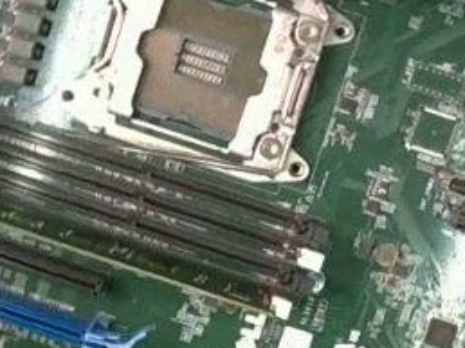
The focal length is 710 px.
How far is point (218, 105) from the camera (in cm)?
27.6
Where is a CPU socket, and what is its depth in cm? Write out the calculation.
Pixel: (202, 74)
Opposite edges: (107, 33), (310, 89)
Apparent span = √((310 − 107)² + (89 − 33)²) = 211 px
Actual span ≈ 8.2 cm
Depth = focal length × actual span / apparent span = 710 × 8.2 / 211 = 27.6 cm
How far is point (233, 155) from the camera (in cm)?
27.7
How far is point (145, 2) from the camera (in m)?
0.27
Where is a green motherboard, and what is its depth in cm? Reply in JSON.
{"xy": [38, 269], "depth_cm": 27.8}
